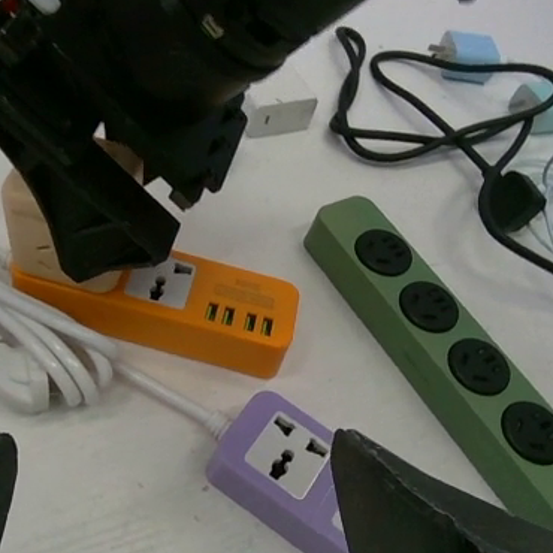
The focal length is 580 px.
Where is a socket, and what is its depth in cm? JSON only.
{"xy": [528, 455], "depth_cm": 29.8}
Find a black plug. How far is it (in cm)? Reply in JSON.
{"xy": [517, 201], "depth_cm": 41.3}
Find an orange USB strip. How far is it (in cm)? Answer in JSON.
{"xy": [195, 308], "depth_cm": 31.5}
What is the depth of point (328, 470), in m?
0.278
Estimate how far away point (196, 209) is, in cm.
39.4
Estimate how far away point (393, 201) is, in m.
0.429
